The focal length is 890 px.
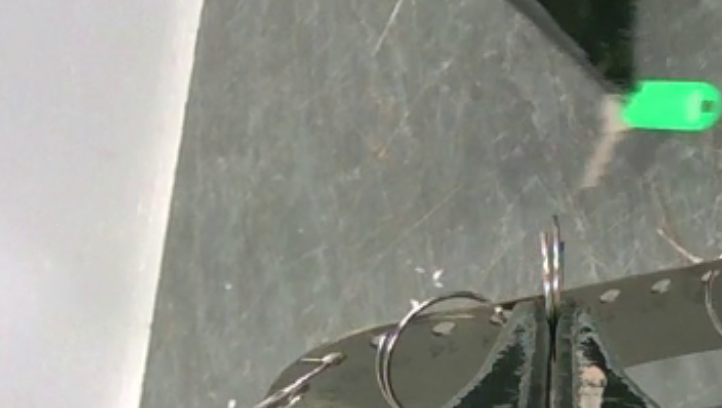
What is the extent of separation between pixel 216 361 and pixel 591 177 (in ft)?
1.22

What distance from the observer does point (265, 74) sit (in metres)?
0.79

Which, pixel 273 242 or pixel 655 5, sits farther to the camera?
pixel 273 242

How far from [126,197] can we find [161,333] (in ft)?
0.47

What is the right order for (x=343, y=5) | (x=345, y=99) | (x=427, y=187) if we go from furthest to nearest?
1. (x=343, y=5)
2. (x=345, y=99)
3. (x=427, y=187)

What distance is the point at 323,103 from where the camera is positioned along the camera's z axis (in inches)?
27.62

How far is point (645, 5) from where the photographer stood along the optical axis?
0.46 metres

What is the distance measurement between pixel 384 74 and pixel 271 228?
0.497ft

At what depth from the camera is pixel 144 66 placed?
3.050 feet

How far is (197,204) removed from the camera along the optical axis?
2.705ft

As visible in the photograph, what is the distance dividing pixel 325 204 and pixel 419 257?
4.84 inches

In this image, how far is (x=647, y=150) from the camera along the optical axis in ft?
1.41

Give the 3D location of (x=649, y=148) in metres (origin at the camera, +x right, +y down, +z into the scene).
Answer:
(0.144, -0.028, 0.429)

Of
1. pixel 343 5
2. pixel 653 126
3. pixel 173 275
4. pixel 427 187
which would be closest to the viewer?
pixel 653 126

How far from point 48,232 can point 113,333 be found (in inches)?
4.01

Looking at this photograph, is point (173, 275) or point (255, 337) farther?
point (173, 275)

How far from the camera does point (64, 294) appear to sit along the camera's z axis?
828 millimetres

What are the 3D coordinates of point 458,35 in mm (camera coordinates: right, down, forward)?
(65, -111, 586)

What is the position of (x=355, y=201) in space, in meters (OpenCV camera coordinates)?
(-0.001, -0.001, 0.628)

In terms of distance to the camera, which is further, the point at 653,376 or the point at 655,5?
the point at 655,5

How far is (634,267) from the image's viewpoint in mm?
417

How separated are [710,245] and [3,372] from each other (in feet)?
1.98

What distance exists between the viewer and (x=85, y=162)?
868 mm
